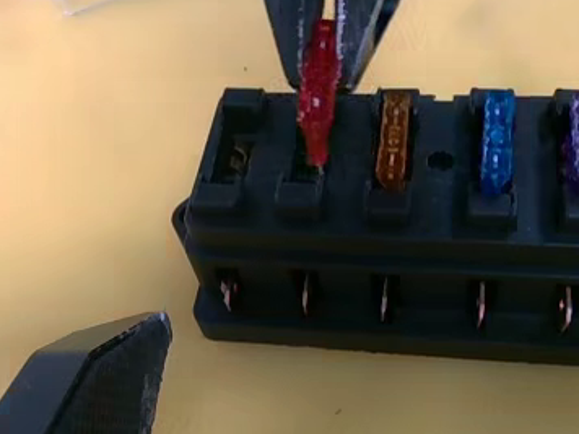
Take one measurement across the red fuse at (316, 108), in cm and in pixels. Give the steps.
Actual size ≈ 2.5 cm
Opposite edges: (309, 164), (328, 18)
Apparent size = √((328 − 309)² + (164 − 18)²) = 147 px
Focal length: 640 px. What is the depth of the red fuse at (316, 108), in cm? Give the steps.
Depth = focal length × actual size ÷ apparent size = 640 × 2.5 ÷ 147 = 10.9 cm
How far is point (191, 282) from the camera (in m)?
0.14
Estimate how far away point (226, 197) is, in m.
0.11
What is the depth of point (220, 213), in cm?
11.5
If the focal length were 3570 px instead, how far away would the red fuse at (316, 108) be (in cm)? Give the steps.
Depth = focal length × actual size ÷ apparent size = 3570 × 2.5 ÷ 147 = 60.7 cm
